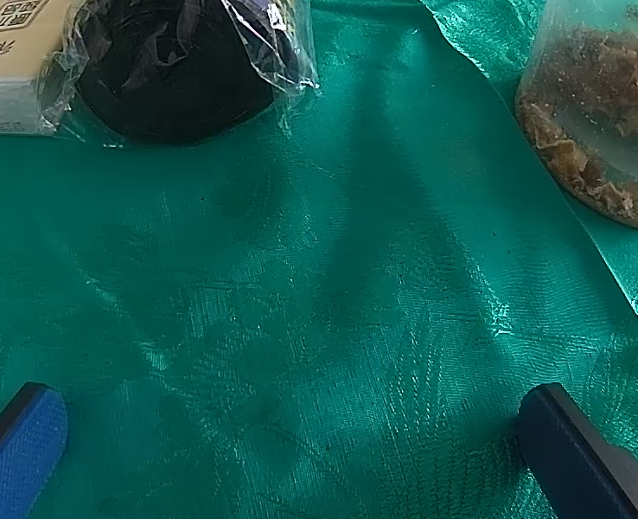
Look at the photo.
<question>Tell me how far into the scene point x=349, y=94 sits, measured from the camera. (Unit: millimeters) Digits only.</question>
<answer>177</answer>
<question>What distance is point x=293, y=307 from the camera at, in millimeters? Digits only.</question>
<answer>133</answer>
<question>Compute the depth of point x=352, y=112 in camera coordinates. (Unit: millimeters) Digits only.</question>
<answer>171</answer>
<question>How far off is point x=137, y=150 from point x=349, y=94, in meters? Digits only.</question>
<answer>0.074</answer>
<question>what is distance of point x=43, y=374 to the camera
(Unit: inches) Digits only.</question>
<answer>4.7</answer>
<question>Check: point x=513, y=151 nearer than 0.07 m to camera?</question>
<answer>No.</answer>
